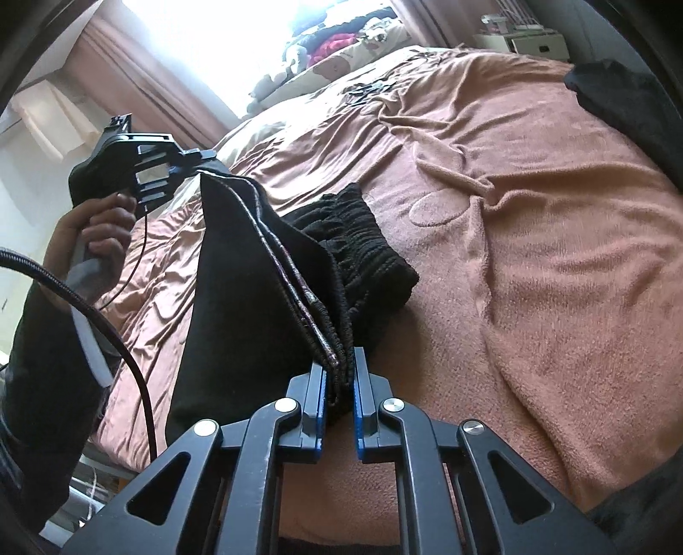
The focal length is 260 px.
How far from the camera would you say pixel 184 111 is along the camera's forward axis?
3.794ft

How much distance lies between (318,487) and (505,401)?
119mm

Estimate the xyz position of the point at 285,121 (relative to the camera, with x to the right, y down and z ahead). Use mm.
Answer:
(-188, -602, 809)

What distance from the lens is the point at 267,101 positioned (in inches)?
49.95

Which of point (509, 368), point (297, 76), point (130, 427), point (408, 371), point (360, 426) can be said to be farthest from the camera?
point (297, 76)

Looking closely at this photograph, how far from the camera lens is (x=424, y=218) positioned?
213mm

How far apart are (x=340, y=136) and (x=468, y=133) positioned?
0.263m

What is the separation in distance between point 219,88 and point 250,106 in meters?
0.261

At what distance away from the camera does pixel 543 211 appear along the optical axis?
150 millimetres

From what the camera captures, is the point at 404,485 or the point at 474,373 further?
the point at 474,373

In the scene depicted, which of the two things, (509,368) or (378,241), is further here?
(378,241)

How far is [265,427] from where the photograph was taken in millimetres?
68

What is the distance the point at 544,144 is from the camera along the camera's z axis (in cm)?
17.8

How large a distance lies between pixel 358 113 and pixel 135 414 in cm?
80.1

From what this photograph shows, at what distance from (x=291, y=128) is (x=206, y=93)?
105.0cm

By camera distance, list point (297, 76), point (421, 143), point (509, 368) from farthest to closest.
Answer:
point (297, 76)
point (421, 143)
point (509, 368)

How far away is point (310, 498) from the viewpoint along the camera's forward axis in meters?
0.131

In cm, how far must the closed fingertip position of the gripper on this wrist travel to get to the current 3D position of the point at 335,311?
2.7

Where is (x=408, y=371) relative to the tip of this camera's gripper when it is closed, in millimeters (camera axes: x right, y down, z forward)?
(40, 12, 23)

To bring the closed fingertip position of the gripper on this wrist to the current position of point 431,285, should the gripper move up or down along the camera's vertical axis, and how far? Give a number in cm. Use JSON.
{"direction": "up", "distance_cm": 4.0}

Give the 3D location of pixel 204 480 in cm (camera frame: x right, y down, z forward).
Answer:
(-3.3, 4.7, 4.8)

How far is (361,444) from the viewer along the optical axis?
69mm

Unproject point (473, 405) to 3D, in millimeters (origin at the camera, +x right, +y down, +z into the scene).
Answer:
(69, 59, 118)

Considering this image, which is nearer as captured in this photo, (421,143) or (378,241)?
(378,241)

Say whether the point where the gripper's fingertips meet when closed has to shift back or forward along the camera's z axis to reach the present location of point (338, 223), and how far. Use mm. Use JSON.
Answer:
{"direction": "forward", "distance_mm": 81}

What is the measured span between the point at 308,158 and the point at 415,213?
0.340m

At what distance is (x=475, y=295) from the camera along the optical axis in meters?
0.150
